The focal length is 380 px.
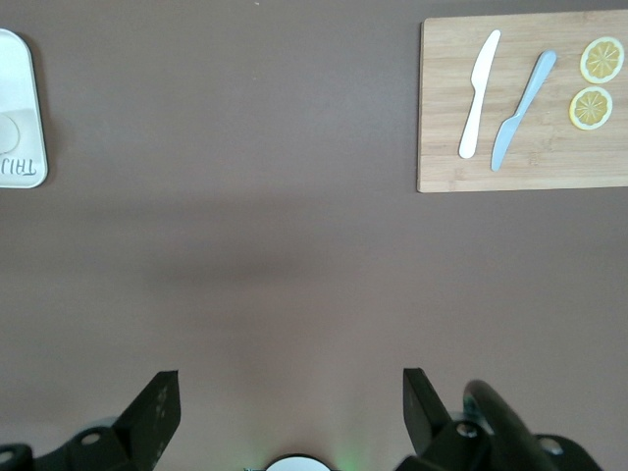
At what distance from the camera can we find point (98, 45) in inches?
21.18

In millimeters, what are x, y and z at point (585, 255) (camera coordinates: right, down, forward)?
(432, 30, 604)

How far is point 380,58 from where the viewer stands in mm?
540

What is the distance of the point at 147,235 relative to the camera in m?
0.601

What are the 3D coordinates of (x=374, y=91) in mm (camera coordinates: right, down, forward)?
(84, -211, 550)

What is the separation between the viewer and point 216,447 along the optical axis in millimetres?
691

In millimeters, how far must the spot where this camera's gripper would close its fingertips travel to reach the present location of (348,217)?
442

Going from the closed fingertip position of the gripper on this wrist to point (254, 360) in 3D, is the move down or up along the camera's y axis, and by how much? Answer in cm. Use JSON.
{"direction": "down", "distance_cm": 15.2}

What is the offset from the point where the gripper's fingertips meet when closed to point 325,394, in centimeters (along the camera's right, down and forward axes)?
(2.6, 21.8, 50.1)

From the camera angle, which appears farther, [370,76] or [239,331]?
[239,331]

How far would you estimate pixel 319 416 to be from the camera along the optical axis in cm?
67.5

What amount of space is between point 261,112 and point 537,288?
521 millimetres

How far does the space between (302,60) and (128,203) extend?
34.3cm

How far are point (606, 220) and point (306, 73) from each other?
517 millimetres

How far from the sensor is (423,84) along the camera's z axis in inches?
21.33

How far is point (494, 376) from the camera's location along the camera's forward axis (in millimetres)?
655

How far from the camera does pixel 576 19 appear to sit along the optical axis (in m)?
0.521

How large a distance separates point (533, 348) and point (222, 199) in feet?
1.887

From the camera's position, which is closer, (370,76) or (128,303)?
(370,76)

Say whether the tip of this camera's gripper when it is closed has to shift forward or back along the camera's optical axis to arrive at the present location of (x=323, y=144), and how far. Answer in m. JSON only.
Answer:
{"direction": "forward", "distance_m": 0.404}

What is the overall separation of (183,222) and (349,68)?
0.342 meters

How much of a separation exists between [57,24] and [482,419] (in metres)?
0.688

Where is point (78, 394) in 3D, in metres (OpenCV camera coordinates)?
(-0.421, 0.280, 0.668)

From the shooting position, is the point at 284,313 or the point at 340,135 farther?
the point at 284,313

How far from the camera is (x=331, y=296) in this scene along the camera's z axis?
0.623 metres
